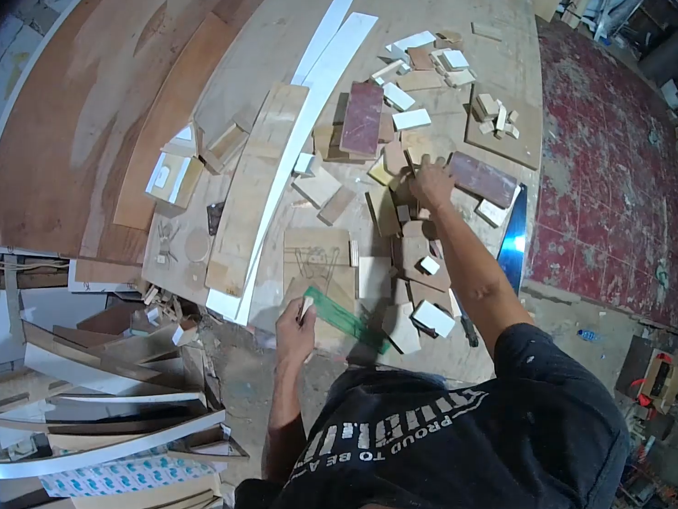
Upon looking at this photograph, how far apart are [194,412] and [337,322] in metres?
1.359

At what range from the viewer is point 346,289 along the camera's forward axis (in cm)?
70.0

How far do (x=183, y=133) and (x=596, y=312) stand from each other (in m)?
2.282

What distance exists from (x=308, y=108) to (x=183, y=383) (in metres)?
1.607

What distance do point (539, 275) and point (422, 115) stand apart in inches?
43.13

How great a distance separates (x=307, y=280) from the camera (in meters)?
0.705

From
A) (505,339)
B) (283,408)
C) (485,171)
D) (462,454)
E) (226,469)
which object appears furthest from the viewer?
(226,469)

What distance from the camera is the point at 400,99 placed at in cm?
67.7

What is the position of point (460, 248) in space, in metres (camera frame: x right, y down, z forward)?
(0.190, -0.010, 0.415)

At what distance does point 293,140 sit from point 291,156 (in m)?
0.046

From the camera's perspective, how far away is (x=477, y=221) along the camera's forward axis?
0.681 meters

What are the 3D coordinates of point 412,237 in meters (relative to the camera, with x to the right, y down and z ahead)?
(0.181, -0.042, 0.677)

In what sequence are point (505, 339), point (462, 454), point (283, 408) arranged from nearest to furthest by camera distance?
point (462, 454)
point (505, 339)
point (283, 408)

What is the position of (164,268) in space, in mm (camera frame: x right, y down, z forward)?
(-546, 36, 753)

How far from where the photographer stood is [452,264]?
43.2 cm

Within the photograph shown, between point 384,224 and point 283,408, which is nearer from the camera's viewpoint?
point 283,408

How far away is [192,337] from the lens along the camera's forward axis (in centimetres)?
143.0

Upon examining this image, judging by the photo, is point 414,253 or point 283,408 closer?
point 283,408

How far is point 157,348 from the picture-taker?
1.330 metres

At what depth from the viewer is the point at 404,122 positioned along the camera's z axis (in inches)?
27.10

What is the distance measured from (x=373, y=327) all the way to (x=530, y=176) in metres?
0.638

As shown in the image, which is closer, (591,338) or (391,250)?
(391,250)

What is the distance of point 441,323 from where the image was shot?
0.649 meters
